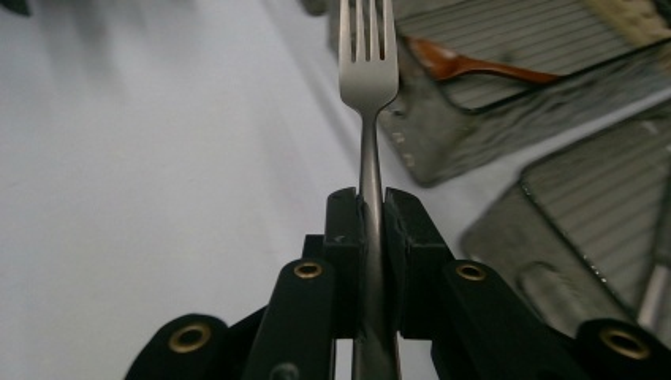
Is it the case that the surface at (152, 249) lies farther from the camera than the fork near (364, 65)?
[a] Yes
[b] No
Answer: a
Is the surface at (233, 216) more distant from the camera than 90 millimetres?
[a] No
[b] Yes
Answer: b
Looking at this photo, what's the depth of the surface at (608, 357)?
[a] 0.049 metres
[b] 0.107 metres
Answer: a
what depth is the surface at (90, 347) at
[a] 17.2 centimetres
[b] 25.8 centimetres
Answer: a
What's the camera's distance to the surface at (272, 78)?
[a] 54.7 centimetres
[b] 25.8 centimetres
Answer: b
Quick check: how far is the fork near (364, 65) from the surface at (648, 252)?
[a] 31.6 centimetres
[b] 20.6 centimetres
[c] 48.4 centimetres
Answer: b
